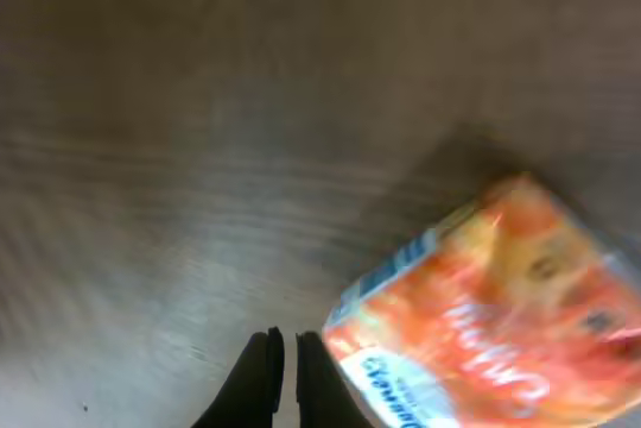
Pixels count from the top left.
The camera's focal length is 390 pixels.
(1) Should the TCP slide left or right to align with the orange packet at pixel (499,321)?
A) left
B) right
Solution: B) right
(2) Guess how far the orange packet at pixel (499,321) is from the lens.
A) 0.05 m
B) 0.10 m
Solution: B) 0.10 m
